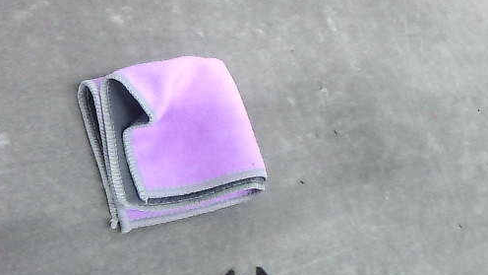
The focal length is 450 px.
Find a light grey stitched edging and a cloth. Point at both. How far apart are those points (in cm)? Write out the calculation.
Light grey stitched edging: at (91, 125), depth ≈ 32.9 cm
Cloth: at (176, 150), depth ≈ 34.1 cm
Gap in the image plane ≈ 6.3 cm
Depth gap = 34.1 − 32.9 = 1.2 cm
Straight-line distance = √(gap in the image plane² + depth gap²) = √(6.3² + 1.2²) = 6.4 cm
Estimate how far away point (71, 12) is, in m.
0.362
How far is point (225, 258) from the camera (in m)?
0.340
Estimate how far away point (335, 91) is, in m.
0.471
